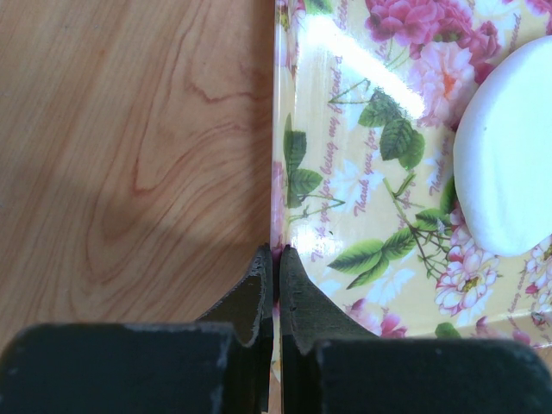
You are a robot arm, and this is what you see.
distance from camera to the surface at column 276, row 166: 5.2 in
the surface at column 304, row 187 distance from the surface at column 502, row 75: 3.5 in
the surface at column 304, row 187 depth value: 5.8 in
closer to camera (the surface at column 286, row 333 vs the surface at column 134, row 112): The surface at column 286, row 333
